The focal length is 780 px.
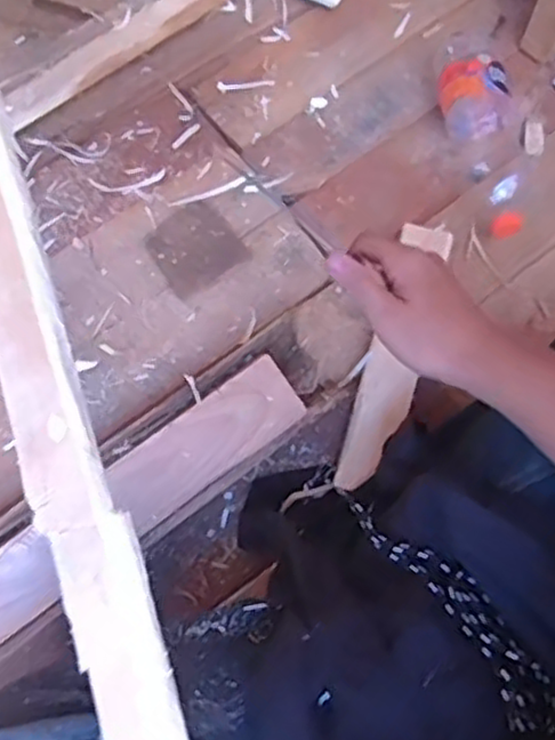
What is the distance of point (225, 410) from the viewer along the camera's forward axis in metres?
0.616

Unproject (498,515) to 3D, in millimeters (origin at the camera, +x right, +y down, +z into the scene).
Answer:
(132, 88, 465)

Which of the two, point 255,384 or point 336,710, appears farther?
point 255,384

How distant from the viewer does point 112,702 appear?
14.14 inches

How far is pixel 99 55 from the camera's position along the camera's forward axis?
761 millimetres

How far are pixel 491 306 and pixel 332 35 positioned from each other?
0.340 metres

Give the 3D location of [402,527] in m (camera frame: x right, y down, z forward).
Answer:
(0.079, 0.100, 0.490)

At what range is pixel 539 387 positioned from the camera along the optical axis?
0.465 m

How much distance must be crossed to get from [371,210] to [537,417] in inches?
13.75

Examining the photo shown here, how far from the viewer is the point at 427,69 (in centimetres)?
80.4

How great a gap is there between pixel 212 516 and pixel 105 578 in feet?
0.994

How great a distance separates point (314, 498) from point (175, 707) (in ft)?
1.020

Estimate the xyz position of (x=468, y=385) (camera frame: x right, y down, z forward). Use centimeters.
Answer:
(11.9, 1.0, 48.8)

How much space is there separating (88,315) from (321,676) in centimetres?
41.7

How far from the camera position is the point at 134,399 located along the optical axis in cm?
70.2

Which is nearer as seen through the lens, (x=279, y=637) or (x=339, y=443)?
(x=279, y=637)

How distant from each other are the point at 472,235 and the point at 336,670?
0.449 m

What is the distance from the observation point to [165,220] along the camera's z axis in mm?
739

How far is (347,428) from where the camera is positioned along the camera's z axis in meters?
0.664

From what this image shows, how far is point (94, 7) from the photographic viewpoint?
78.6 centimetres
